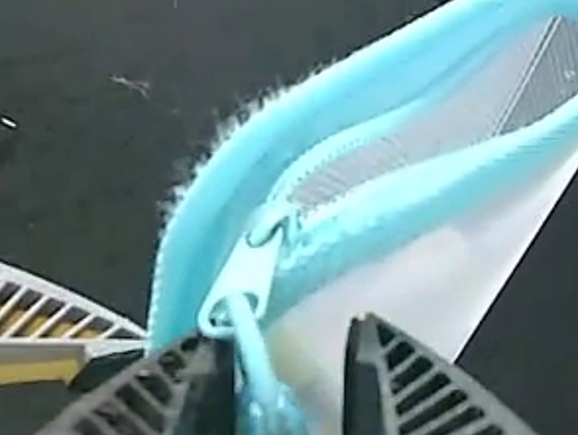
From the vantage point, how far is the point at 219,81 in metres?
0.442

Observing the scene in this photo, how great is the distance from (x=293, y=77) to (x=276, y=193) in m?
0.311

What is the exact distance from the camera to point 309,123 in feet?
0.485

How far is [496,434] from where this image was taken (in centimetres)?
10.1

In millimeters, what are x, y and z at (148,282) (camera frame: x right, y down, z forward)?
(-57, 26, 364)

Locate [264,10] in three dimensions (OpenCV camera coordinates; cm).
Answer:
(-1.3, -11.3, 48.2)

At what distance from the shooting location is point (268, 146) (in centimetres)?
14.5

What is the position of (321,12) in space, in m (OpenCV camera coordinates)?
(0.018, -0.113, 0.486)

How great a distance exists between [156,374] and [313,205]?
4.2 cm

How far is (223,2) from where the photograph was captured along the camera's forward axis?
19.00 inches

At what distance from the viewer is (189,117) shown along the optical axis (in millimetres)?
425

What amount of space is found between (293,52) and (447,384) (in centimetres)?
36.7

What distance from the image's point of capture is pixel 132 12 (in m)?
0.470

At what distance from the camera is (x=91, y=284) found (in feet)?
1.182

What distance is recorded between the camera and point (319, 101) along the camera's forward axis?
5.81 inches

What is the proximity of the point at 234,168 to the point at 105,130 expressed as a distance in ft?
0.923
